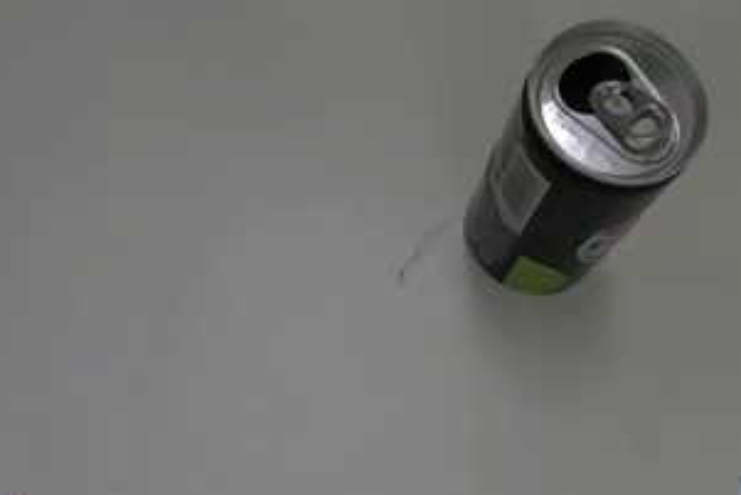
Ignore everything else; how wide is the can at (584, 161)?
roughly 2.0 inches

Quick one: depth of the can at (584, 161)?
roughly 10.4 inches

